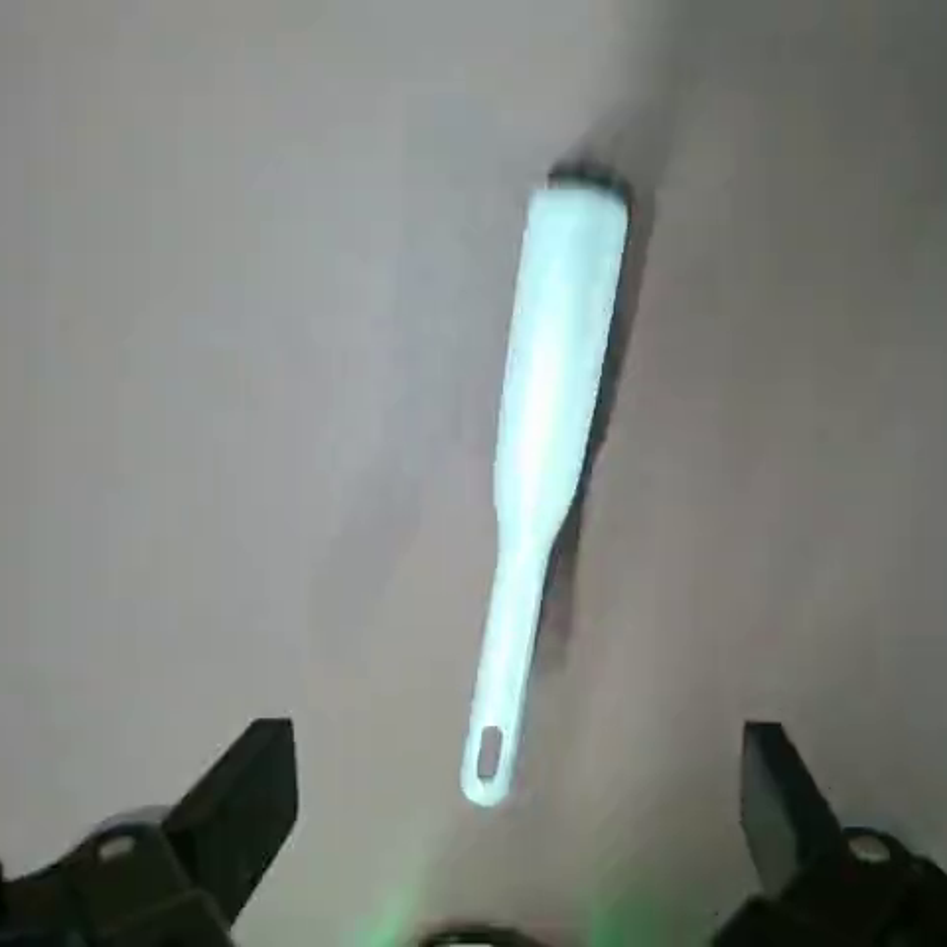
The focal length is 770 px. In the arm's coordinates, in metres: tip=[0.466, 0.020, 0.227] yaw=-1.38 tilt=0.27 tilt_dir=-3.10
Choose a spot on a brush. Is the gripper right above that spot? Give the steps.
Brush: pixel (551, 395)
Spot straight below the gripper: (568, 436)
Offset right in the image ≈ -0.007 m
Offset up in the image ≈ 0.019 m
Image right, in the arm's axes = (cos(yaw), sin(yaw)) = (cos(-1.38), sin(-1.38)) = (0.190, -0.982)
Image up, in the arm's axes = (-sin(yaw), cos(yaw)) = (0.982, 0.190)
Move = offset right · image right + offset up · image up = -0.007 · (0.190, -0.982) + 0.019 · (0.982, 0.190) = (0.017, 0.010) m
New position = tip + move = (0.466, 0.020) + (0.017, 0.010) = (0.483, 0.030) m
Distance to move = √(0.017² + 0.010²) = 0.01972 m
Lined up (within 0.02 m)? 0.01972 < 0.02, so yes
